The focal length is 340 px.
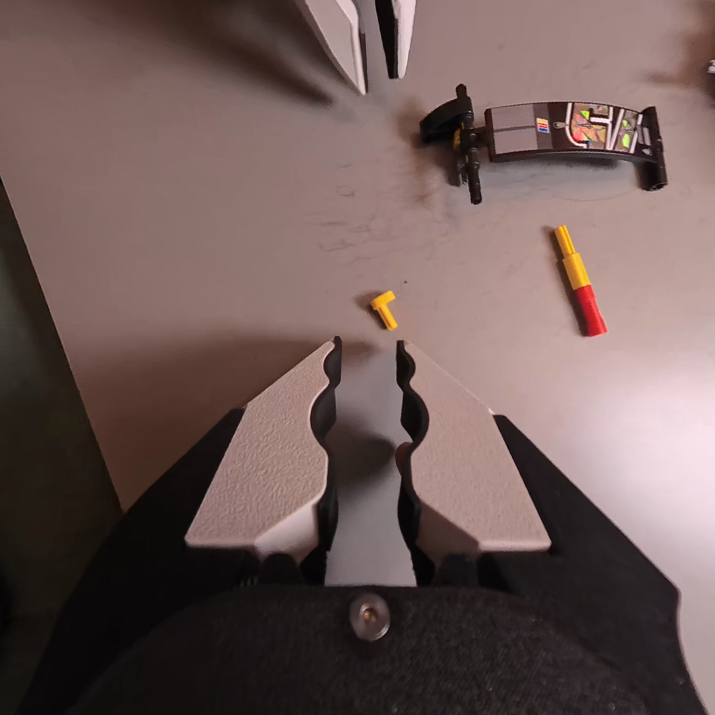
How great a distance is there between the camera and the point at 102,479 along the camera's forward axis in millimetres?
162

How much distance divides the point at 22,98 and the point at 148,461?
192 mm

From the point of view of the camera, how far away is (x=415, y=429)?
0.336 feet

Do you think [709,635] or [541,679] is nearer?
[541,679]

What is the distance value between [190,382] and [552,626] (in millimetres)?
161

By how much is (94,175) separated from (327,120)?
0.118 m

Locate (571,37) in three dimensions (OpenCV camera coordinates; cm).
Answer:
(11.2, -16.5, 18.3)

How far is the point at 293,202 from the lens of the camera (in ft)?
0.575

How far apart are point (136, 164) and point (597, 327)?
0.770 ft

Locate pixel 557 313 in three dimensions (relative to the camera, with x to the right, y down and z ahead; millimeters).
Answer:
(97, -21, 164)

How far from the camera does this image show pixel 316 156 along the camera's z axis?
17.8 centimetres

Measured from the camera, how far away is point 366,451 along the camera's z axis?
0.516ft

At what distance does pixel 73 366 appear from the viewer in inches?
6.54

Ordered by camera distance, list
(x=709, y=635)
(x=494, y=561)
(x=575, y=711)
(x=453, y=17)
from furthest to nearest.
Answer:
(x=453, y=17) > (x=709, y=635) > (x=494, y=561) > (x=575, y=711)

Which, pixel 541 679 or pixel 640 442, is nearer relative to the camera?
pixel 541 679

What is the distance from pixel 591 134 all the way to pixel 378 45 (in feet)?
0.378

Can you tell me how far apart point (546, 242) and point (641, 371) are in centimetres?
7.7

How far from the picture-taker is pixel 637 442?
154mm

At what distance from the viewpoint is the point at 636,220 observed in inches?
6.64

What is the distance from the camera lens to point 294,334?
166 mm

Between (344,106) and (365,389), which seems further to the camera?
(344,106)

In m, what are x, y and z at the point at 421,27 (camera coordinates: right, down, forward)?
(0.034, -0.170, 0.186)

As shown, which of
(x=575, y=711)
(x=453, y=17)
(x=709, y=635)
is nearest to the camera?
(x=575, y=711)
